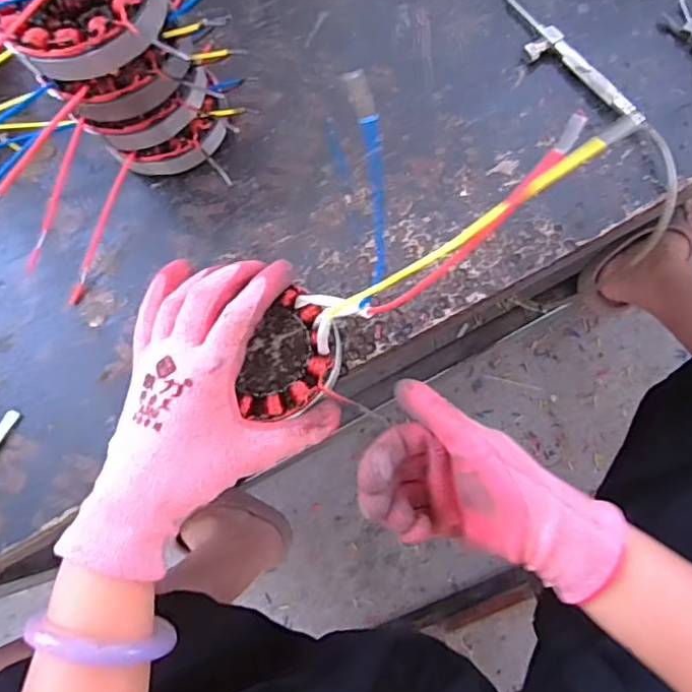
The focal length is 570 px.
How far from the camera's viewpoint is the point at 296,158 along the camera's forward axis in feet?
1.335

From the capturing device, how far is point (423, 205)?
392mm

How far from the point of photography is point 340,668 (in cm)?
47.0

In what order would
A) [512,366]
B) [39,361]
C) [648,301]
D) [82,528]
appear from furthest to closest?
[512,366] → [648,301] → [39,361] → [82,528]

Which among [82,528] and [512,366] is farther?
[512,366]

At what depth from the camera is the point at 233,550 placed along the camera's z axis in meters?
0.671

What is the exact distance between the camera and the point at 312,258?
0.391 m

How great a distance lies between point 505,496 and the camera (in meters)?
0.318

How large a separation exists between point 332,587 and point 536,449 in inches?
14.31

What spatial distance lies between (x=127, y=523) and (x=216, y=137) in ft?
0.848

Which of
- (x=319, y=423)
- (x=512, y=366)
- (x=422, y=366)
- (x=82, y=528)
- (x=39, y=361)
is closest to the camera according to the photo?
(x=82, y=528)

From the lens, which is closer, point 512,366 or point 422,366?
point 422,366

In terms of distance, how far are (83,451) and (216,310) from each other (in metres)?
0.129

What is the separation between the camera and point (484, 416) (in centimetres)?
89.0

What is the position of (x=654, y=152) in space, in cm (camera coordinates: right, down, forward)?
(22.4, -14.1, 37.6)

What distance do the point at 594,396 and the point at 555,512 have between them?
2.061 feet

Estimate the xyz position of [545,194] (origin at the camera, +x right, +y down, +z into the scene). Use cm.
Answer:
(14.1, -10.8, 37.8)

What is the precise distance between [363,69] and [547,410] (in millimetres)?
641

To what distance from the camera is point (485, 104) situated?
40.4 cm

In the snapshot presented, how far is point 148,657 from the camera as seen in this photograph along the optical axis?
0.314 meters

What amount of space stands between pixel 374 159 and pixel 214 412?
0.686 ft

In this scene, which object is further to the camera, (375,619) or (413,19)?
(375,619)

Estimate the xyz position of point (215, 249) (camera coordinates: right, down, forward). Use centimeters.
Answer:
(-8.7, -7.0, 40.0)
